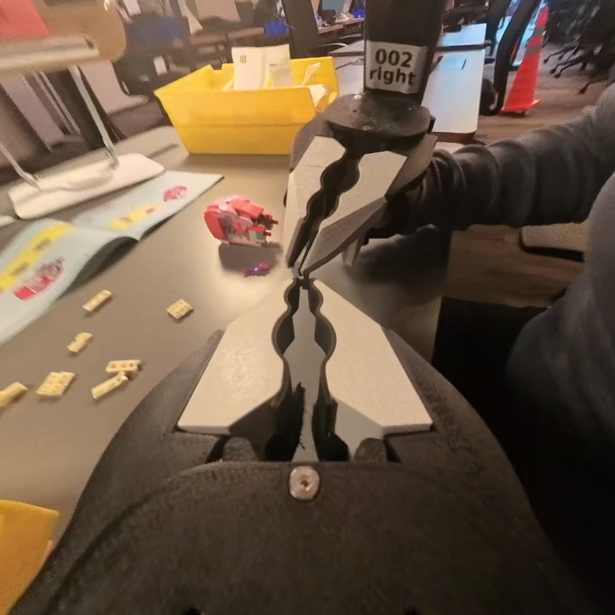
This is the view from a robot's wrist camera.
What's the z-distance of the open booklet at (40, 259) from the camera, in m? Depth: 0.28 metres.
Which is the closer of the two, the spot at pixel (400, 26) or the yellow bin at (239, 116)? Should be the spot at pixel (400, 26).
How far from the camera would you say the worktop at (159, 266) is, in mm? About 283 millimetres from the camera.
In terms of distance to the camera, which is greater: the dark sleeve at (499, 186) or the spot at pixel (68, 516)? The dark sleeve at (499, 186) is deeper.
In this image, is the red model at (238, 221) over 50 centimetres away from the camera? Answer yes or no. no
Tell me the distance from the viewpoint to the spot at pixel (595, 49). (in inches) It's roughly 128 inches from the lens.
